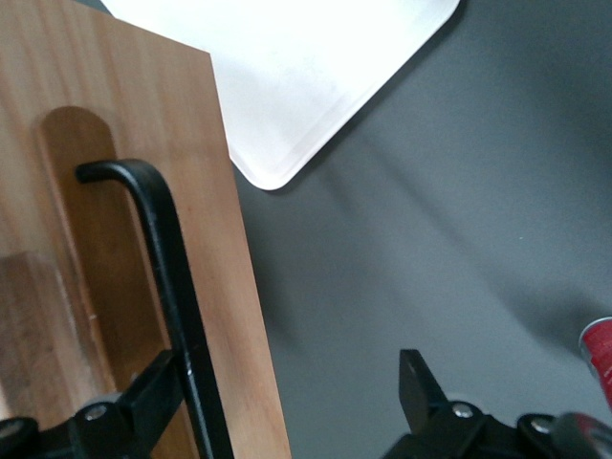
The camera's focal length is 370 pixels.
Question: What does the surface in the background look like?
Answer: It is a plain, smooth grey surface.

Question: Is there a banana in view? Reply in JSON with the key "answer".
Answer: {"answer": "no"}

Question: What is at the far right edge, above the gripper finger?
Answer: It is part of a red cylindrical object with a pale rim, like a can.

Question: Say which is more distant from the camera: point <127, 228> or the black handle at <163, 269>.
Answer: Farther: point <127, 228>

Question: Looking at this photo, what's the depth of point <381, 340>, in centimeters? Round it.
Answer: It's about 39 cm away.

